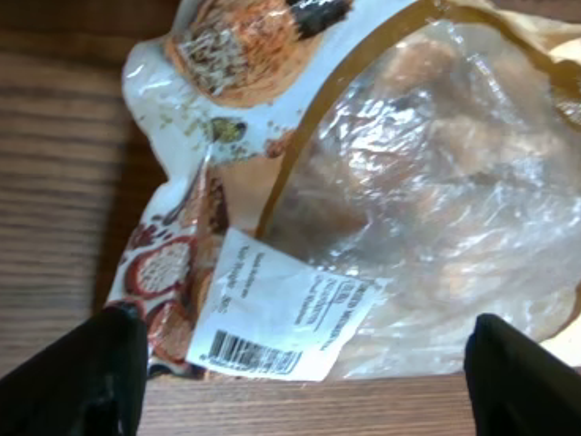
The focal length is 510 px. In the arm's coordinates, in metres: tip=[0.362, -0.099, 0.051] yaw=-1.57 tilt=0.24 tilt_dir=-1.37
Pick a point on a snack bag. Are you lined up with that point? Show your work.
Snack bag: at (447, 160)
Where the gripper would land: (269, 249)
Offset right in the picture ≈ 0.052 m
Offset up in the picture ≈ 0.013 m
Picture right, in the arm's axes = (cos(yaw), sin(yaw)) = (cos(-1.57), sin(-1.57)) = (0.001, -1.000)
Picture up, in the arm's axes = (-sin(yaw), cos(yaw)) = (1.000, 0.001)
Move = offset right × picture right + offset up × picture up = 0.052 × (0.001, -1.000) + 0.013 × (1.000, 0.001) = (0.013, -0.052) m
Goal = tip + move = (0.362, -0.099) + (0.013, -0.052) = (0.375, -0.151) m
Length of the move = √(0.013² + (-0.052)²) = 0.054 m
Lined up (within 0.02 m)? 0.054 ≥ 0.02, so no
